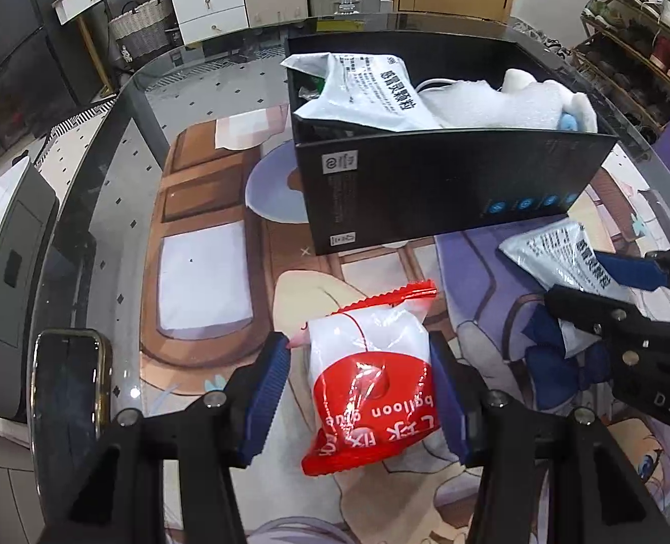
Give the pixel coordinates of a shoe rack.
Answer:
[647,18]

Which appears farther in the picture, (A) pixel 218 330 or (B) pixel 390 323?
(A) pixel 218 330

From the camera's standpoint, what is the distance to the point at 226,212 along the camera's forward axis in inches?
7.09

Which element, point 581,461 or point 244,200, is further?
point 244,200

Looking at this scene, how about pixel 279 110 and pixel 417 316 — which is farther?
pixel 279 110

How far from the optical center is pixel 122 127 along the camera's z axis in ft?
0.953

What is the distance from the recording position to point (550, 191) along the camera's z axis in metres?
0.143

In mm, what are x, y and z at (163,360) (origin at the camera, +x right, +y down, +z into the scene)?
(-90, 46, 140)

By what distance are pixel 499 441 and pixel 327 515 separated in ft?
0.301

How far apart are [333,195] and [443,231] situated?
74 millimetres

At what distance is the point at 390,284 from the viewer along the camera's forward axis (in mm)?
154

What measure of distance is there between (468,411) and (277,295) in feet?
0.353

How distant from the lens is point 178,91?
32.9 cm

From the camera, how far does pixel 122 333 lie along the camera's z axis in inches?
5.81

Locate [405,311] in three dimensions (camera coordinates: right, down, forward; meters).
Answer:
(0.027, 0.015, 0.115)

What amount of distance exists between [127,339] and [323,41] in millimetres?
212

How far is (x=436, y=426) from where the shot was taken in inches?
3.83

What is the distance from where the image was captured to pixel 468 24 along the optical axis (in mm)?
378
